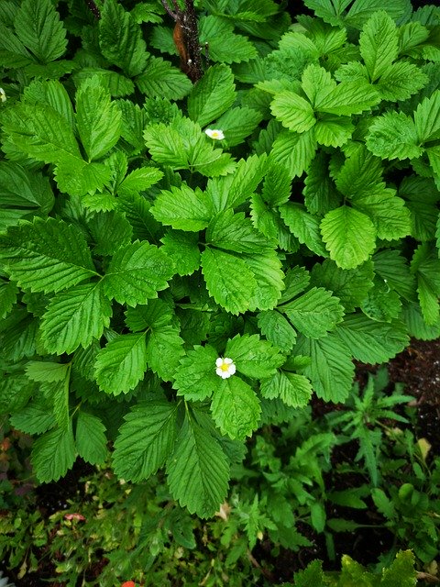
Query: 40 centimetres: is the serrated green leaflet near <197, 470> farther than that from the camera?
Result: No.
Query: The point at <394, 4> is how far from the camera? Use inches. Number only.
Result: 14.2
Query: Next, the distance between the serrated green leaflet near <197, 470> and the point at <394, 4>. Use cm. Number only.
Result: 33.0
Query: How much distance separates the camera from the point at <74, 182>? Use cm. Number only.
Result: 28.6
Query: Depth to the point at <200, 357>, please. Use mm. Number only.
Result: 296
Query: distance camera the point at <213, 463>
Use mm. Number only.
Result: 327
